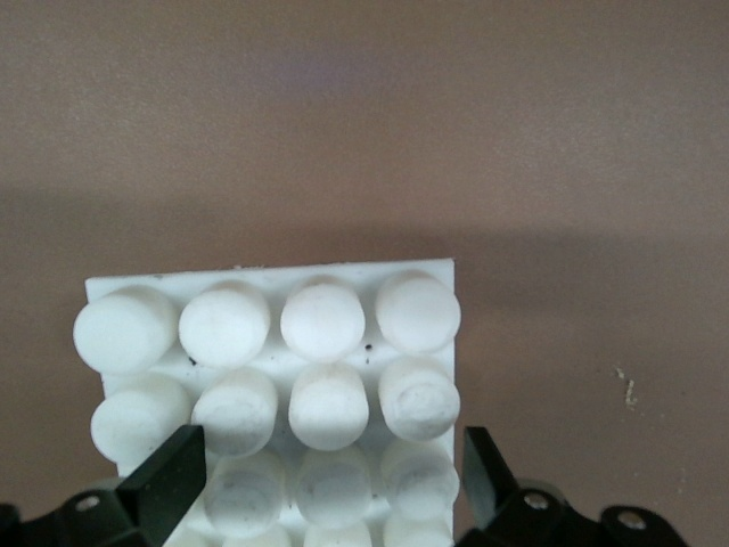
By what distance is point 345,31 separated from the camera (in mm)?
144

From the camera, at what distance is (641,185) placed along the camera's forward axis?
165mm

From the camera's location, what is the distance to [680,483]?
193 mm

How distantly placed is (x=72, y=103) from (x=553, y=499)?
0.18m

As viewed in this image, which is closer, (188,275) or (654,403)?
(188,275)

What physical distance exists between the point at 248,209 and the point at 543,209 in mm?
107

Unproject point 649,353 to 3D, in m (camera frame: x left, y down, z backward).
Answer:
(-0.116, 0.032, -0.179)

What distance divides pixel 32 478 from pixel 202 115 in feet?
0.49

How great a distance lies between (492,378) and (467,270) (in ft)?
0.15

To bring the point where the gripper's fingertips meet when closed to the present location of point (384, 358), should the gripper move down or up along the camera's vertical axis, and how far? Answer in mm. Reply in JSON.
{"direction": "up", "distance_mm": 29}

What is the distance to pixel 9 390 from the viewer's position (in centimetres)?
15.7

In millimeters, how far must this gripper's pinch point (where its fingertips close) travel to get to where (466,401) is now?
53

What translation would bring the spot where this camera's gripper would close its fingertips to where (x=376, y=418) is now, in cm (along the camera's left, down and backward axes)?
(-1.4, -0.4, -0.6)

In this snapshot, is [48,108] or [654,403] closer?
[48,108]

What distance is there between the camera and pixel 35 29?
13.6 cm

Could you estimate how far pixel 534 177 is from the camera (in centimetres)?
16.0

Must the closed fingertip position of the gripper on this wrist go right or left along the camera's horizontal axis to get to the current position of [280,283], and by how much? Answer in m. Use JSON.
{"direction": "left", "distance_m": 0.020}

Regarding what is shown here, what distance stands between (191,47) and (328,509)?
16.4 centimetres

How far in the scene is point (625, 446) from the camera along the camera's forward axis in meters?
0.19

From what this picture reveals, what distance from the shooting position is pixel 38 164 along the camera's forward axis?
0.14m

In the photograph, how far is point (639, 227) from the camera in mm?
168

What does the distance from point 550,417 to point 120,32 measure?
0.21m

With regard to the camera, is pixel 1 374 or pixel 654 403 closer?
pixel 1 374

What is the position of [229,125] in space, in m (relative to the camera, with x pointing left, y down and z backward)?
(0.046, -0.050, -0.147)

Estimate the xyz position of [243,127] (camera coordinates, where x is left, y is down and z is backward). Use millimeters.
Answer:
(42, -50, -147)
